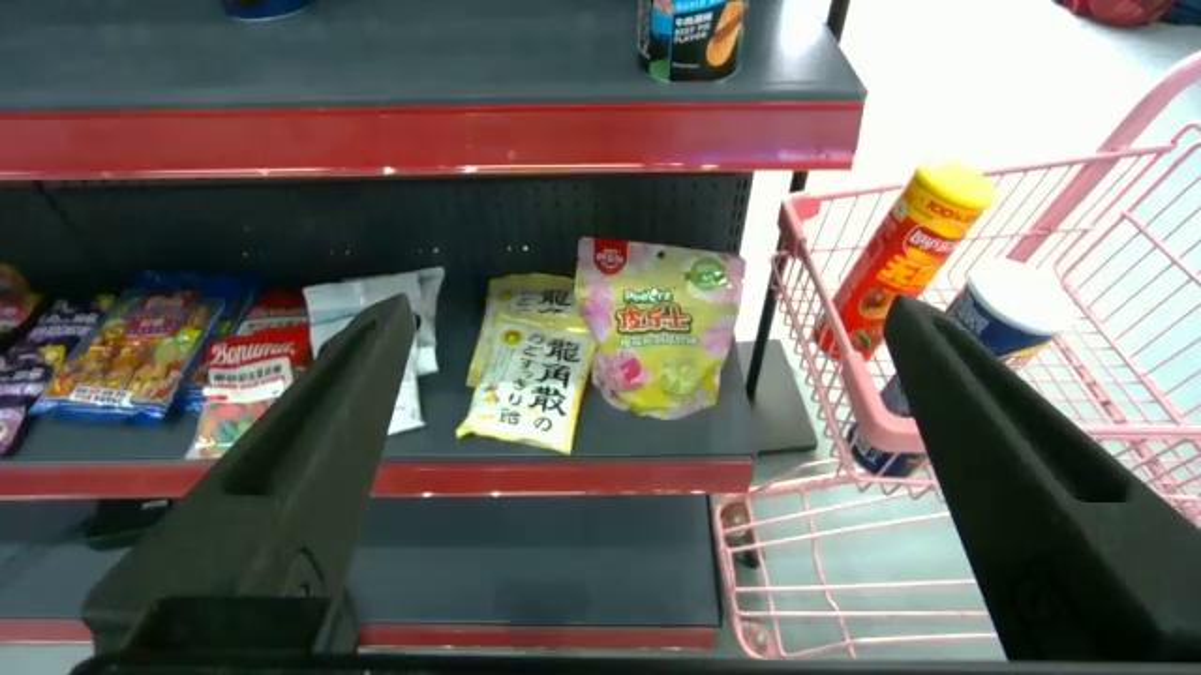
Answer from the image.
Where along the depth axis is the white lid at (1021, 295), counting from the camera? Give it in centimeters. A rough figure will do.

42 cm

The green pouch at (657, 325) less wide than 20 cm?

Yep

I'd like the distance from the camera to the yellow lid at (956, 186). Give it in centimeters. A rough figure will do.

50 cm

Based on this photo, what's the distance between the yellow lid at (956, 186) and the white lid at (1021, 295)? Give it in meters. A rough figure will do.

0.13 m

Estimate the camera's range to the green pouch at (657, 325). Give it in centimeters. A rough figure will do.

65 cm

